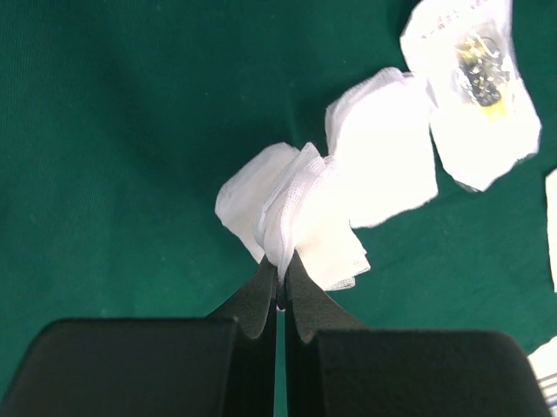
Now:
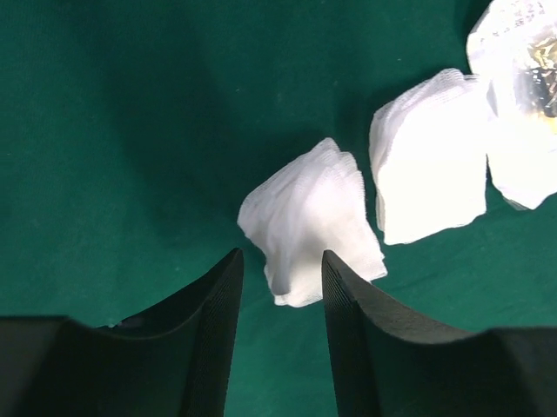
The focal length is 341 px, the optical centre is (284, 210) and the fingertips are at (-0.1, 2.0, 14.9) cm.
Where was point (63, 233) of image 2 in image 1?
[57, 228]
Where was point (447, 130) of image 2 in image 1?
[392, 120]
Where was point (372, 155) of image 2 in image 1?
[328, 146]
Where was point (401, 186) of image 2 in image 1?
[356, 171]
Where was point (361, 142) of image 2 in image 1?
[318, 134]
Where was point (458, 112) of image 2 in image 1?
[399, 104]
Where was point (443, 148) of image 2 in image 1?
[390, 136]
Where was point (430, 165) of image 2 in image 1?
[380, 151]
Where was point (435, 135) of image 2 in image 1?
[381, 124]
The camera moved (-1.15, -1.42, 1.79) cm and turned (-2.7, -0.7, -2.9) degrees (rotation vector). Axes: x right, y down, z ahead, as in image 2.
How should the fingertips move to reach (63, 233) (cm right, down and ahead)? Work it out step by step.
In image 1: (57, 228)
Lens distortion: small
Corrected for the turn = (57, 228) rotated by (2.7, 0.7, 2.9) degrees = (63, 201)
Shift in y = 201 − 233 = -32 px
Pixels from centre = 201 − 210 = -9 px
Depth = (focal length × move down − pixels from centre × move ahead) / shift = (341 × (-1.42) − (-9) × 1.79) / (-32) = (-484.22 − (-16.11)) / (-32) = -468.11 / (-32) = 14.6 cm
Right of the camera = (x − centre x) × depth / focal length = (63 − 284) × 14.6 / 341 = -9.5 cm
Down from the camera = (y − centre y) × depth / focal length = (233 − 210) × 14.6 / 341 = 1.0 cm
From the fingertips = (right, down, depth) − fingertips = (-9.5, 1.0, 14.6) − (-0.1, 2.0, 14.9) = (-9.4, -1.0, -0.3) cm
Would closing now pinch that exact spot? no
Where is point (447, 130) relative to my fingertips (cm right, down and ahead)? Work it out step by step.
In image 1: (392, 120)
Lens distortion: small
Corrected for the turn = (392, 120) rotated by (2.7, 0.7, 2.9) degrees = (403, 108)
Shift in x = 403 − 447 = -44 px
Pixels from centre = 403 − 284 = 119 px
Depth = (focal length × move right − pixels from centre × move ahead) / shift = (341 × (-1.15) − 119 × 1.79) / (-44) = (-392.15 − 213.01) / (-44) = -605.16 / (-44) = 13.8 cm
Right of the camera = (x − centre x) × depth / focal length = (447 − 284) × 13.8 / 341 = 6.6 cm
Down from the camera = (y − centre y) × depth / focal length = (130 − 210) × 13.8 / 341 = -3.2 cm
From the fingertips = (right, down, depth) − fingertips = (6.6, -3.2, 13.8) − (-0.1, 2.0, 14.9) = (6.7, -5.2, -1.1) cm
Would closing now pinch that exact spot? no
